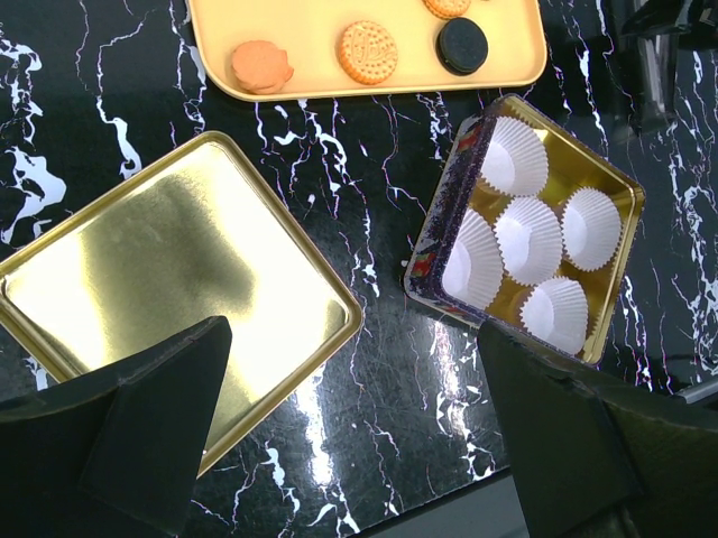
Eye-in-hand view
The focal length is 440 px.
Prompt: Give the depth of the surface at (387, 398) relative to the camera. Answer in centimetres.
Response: Roughly 34.6 cm from the viewpoint.

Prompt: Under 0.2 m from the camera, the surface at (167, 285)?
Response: no

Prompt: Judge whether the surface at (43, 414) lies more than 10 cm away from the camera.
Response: no

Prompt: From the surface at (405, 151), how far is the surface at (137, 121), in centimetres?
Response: About 19.9 cm apart.

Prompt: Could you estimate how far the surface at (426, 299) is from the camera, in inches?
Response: Maybe 13.4 in.

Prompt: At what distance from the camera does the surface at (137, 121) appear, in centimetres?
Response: Depth: 28.8 cm.

